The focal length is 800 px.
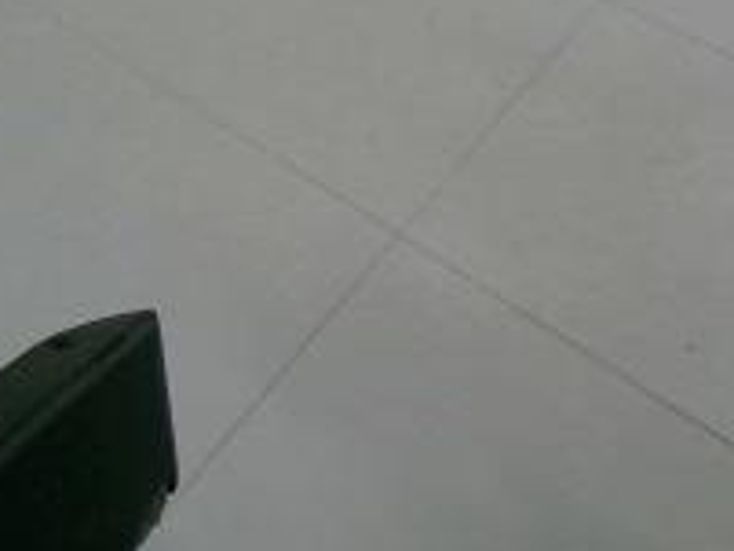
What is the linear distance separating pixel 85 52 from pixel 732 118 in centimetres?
18.4

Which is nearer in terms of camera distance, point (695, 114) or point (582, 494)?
point (582, 494)

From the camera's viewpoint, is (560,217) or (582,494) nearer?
(582,494)

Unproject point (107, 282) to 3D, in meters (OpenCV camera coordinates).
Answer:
(-0.064, 0.002, 0.211)

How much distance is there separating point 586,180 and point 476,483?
8.1cm

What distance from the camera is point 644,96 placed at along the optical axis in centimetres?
20.4

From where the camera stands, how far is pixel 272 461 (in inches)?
7.17

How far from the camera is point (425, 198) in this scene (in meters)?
0.20

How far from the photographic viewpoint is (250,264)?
205 mm

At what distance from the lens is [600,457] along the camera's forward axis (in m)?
0.17

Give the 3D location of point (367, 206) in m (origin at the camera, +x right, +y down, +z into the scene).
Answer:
(0.001, -0.018, 0.206)

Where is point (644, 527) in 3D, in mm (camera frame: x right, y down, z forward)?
(58, 53, 159)

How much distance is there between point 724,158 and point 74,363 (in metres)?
0.17

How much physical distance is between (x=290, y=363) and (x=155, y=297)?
0.132 ft

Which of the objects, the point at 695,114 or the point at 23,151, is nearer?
the point at 695,114

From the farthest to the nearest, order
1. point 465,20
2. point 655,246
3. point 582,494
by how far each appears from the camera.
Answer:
point 465,20 > point 655,246 > point 582,494

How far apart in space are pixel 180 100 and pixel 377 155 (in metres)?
0.06

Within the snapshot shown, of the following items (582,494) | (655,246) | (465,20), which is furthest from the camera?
(465,20)

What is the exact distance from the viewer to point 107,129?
0.23 metres

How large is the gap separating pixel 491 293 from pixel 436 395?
2.8 centimetres

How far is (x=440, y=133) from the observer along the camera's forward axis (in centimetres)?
21.1

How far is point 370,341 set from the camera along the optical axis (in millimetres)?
190

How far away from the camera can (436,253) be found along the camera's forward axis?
196 mm
